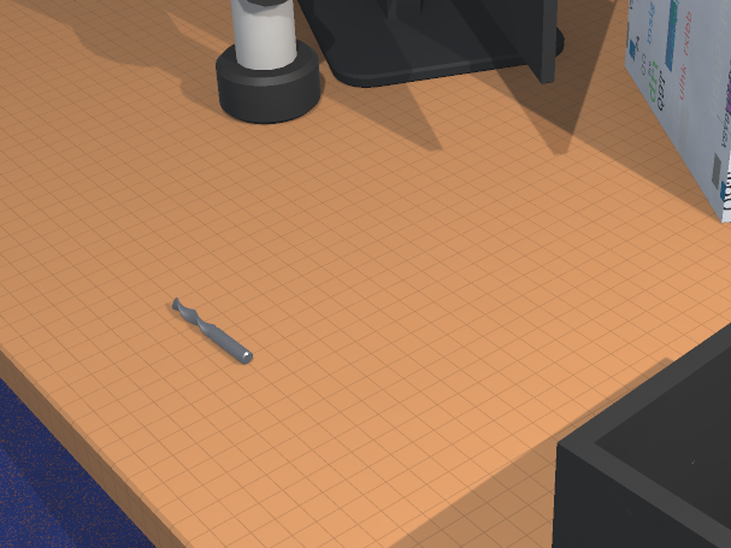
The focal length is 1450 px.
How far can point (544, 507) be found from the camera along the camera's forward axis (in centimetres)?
67.2

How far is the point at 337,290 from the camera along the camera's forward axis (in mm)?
817

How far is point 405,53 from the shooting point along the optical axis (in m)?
1.030

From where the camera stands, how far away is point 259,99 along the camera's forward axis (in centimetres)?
96.0

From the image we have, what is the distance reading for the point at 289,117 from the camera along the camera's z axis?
3.186ft

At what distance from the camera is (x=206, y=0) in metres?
1.139

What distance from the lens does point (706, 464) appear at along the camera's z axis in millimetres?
603

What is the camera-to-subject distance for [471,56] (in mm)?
1023

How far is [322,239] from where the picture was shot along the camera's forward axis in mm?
860
